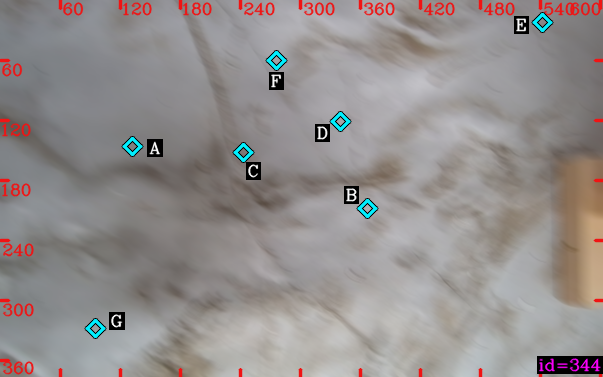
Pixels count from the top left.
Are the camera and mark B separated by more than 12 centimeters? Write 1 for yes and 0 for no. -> 1
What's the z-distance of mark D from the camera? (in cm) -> 18.3
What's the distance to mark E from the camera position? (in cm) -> 21.9
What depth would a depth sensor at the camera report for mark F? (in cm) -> 18.0
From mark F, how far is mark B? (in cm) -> 7.8
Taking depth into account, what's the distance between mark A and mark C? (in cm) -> 4.7
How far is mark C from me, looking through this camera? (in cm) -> 17.1
